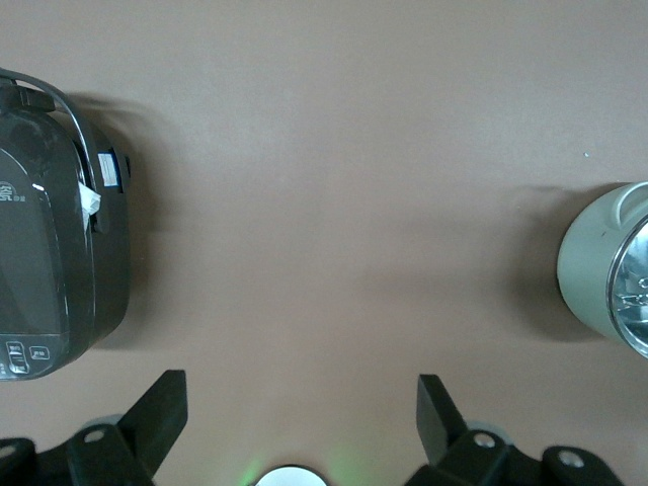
Looking at this photo, would you say the surface at 477,371 is nearer to the camera than the surface at 221,80?
=> No.
Looking at this photo, would you say the surface at 233,410 is nearer to the camera than the surface at 166,90?
=> No.
Looking at this photo, would you say the surface at 22,273 is nearer to the camera than the surface at 134,215?
=> Yes.
How far does the camera sit from the surface at 135,295?
=> 65.8 cm.
Can you measure the surface at 477,371 to the surface at 233,410?
=> 43.6 cm.
